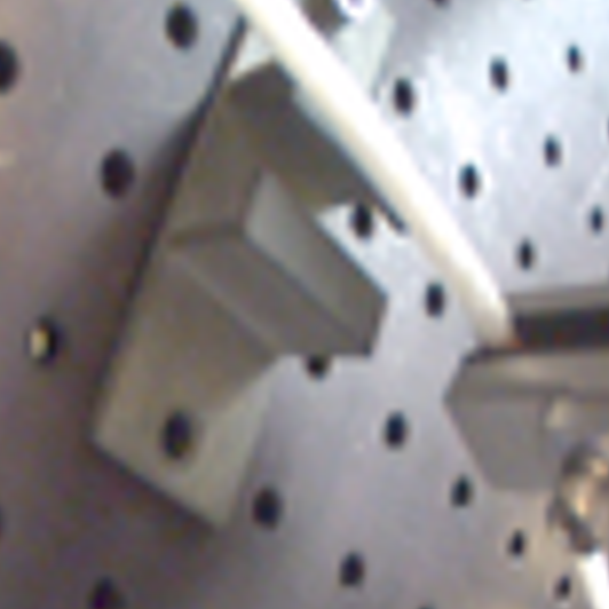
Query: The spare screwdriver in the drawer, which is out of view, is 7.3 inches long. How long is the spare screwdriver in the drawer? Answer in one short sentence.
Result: The spare screwdriver is 7.3 inches long.
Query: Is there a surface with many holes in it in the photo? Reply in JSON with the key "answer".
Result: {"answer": "yes"}
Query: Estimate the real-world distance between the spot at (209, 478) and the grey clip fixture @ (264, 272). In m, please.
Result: approx. 0.032 metres
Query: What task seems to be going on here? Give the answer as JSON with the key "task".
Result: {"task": "routing a white cable through fixtures on a perforated board"}
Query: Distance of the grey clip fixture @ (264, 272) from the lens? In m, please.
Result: approx. 0.129 metres
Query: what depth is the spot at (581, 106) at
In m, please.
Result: approx. 0.221 metres
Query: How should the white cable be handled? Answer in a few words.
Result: Gently, without kinking it.
